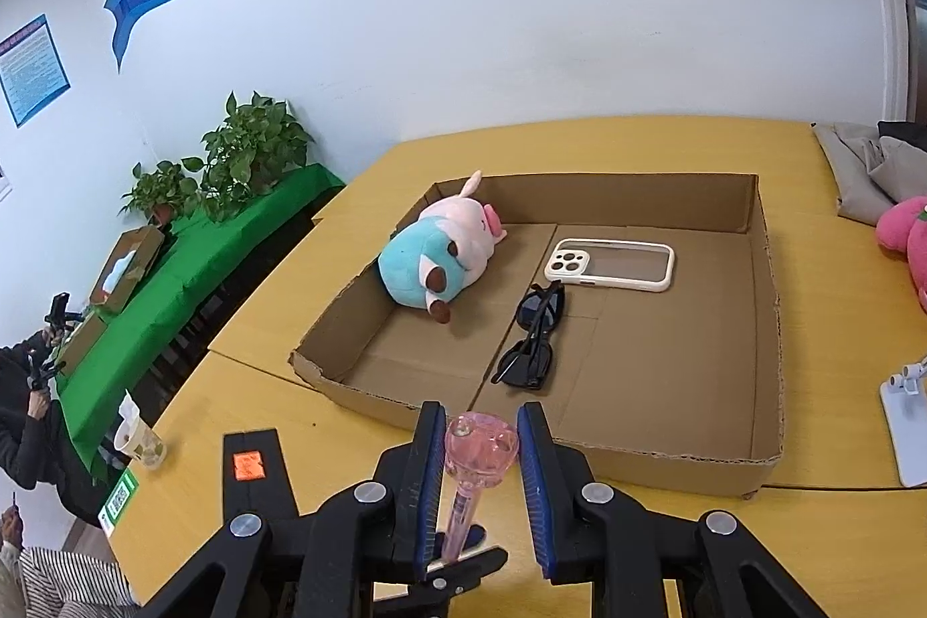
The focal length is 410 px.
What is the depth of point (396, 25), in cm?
85.6
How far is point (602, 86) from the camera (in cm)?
79.6
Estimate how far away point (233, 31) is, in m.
1.00
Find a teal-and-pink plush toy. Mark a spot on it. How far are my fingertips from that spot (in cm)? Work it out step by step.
Where the fingertips would meet: pixel (480, 420), depth ≈ 12.9 cm
Teal-and-pink plush toy: pixel (440, 260), depth ≈ 44.9 cm
Forward = object depth - fingertip depth = 44.9 - 12.9 = 32.0 cm
Right of the fingertips ≈ -4.2 cm
Down from the fingertips ≈ -8.8 cm
Distance = sqrt(forward^2 + right^2 + down^2) = sqrt(32.0^2 + (-4.2)^2 + (-8.8)^2) = 33.5 cm
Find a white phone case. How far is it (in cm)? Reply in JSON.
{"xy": [610, 264], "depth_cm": 46.5}
